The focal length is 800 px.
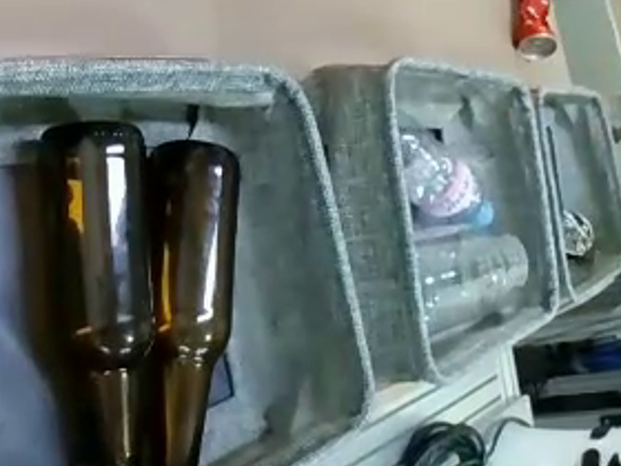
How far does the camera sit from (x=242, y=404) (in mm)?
498

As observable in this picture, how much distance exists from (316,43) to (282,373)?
28.1 cm

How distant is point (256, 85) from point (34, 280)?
16.8 centimetres

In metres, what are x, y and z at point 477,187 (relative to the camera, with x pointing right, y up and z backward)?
(0.157, 0.043, -0.742)

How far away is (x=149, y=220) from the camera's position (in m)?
0.434

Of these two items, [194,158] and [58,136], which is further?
[194,158]

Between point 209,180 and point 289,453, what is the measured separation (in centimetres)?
16.1

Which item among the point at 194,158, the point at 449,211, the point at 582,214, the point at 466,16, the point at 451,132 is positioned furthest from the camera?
the point at 582,214

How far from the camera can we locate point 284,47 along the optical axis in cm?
61.4

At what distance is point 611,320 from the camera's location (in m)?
2.153

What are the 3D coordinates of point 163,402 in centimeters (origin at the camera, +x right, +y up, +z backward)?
(-7.8, -9.0, -41.5)

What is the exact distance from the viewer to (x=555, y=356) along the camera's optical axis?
8.561 ft

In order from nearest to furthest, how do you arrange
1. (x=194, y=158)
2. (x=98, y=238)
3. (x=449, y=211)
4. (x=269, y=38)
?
(x=98, y=238), (x=194, y=158), (x=269, y=38), (x=449, y=211)

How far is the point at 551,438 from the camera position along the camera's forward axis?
3.409ft

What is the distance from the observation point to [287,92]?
0.475 meters

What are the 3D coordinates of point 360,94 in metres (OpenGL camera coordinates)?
(0.033, 0.091, -0.521)

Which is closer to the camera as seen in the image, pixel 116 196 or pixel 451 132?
pixel 116 196

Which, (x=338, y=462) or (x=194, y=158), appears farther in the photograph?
(x=338, y=462)

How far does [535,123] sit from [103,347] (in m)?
0.507

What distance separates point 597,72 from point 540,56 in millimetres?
949

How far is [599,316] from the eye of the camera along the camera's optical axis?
218.8 cm

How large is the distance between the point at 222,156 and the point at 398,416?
0.561 meters

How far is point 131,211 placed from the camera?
1.298 feet
